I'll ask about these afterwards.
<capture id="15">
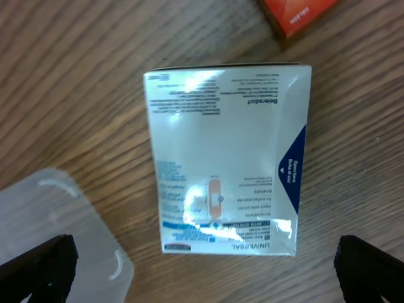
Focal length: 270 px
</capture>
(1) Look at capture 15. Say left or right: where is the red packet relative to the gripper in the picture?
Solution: right
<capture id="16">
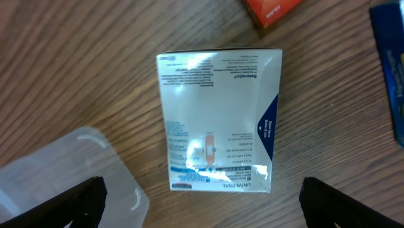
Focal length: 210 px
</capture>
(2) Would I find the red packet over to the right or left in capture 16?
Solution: right
